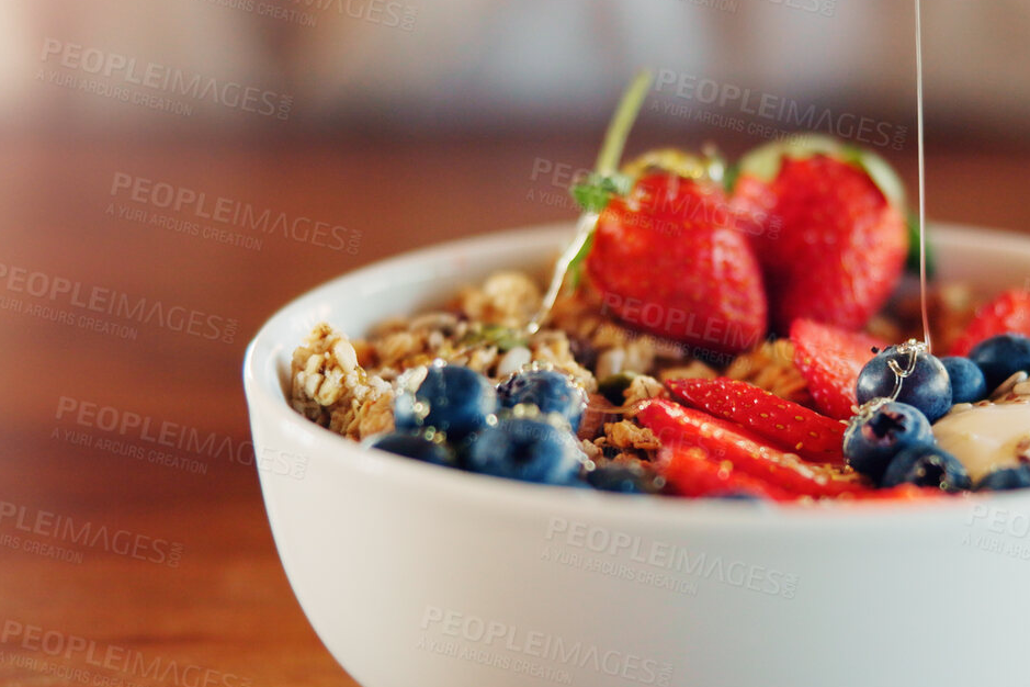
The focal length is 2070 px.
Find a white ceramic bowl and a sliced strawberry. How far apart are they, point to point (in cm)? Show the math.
White ceramic bowl: pixel (774, 585), depth ~ 26.1 cm
Sliced strawberry: pixel (738, 450), depth ~ 31.5 cm
Difference across the image ~ 1.5 cm
Depth difference = 31.5 - 26.1 = 5.4 cm
Total distance = sqrt(difference across the image**2 + depth difference**2) = sqrt(1.5**2 + 5.4**2) = 5.6 cm
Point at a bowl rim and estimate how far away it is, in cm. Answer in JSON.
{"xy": [729, 515], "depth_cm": 25.7}
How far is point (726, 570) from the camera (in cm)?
26.0
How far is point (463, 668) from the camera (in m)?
0.281
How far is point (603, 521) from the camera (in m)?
0.259
